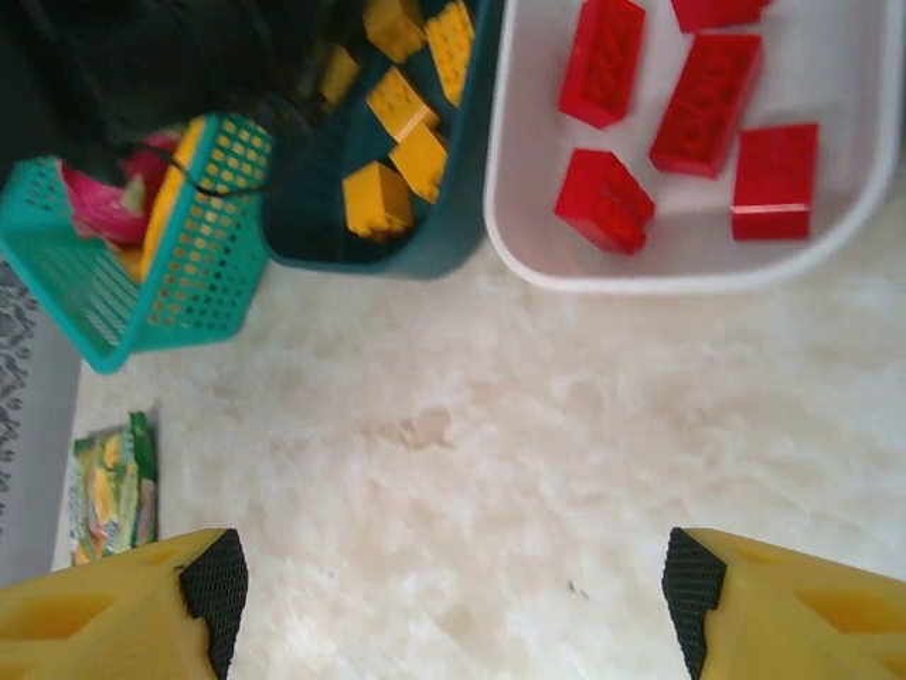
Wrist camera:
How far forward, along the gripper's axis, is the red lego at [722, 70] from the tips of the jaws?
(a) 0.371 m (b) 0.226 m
(b) 0.226 m
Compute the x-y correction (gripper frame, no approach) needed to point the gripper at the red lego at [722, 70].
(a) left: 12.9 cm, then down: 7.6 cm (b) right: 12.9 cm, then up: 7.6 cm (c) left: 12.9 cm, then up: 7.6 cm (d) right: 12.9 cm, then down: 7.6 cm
(b) right: 12.9 cm, then up: 7.6 cm
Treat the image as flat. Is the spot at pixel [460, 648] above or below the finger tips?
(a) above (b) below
(b) below
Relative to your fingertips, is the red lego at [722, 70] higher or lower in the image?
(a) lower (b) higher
(b) higher
